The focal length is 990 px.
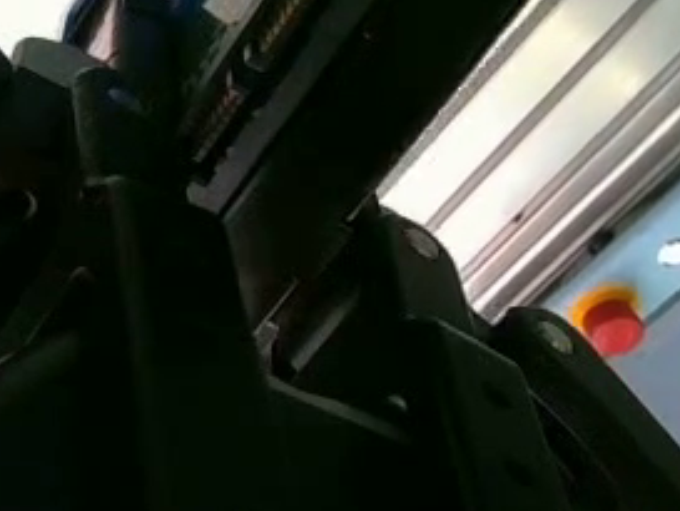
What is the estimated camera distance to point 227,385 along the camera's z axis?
0.264 feet

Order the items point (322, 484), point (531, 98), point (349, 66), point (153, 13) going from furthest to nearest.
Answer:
point (531, 98), point (153, 13), point (349, 66), point (322, 484)

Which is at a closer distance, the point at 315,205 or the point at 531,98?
the point at 315,205

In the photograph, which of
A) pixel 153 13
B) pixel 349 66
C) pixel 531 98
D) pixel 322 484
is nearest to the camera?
pixel 322 484

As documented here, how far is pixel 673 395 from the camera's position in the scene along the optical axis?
63.6 cm

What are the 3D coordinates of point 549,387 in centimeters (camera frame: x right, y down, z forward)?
(2.3, 1.5, 12.2)

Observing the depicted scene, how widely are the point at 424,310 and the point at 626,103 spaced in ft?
1.491

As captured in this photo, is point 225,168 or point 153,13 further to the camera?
point 153,13

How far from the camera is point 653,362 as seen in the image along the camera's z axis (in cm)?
61.6

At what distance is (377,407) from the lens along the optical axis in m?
0.109

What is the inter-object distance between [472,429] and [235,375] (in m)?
0.024

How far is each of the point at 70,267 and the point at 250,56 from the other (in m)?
0.035

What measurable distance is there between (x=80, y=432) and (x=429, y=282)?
57 millimetres

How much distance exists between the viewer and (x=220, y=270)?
92 millimetres

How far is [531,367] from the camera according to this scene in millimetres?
123

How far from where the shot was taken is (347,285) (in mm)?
128

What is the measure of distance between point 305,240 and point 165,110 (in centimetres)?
2.4

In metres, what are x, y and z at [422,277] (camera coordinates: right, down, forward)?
(0.009, 0.002, 0.123)

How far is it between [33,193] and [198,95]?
0.024m

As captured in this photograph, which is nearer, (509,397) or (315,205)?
(509,397)

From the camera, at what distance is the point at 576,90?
20.98 inches

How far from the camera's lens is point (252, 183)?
120 millimetres

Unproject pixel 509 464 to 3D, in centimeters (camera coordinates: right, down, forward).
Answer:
(1.4, 1.8, 9.3)
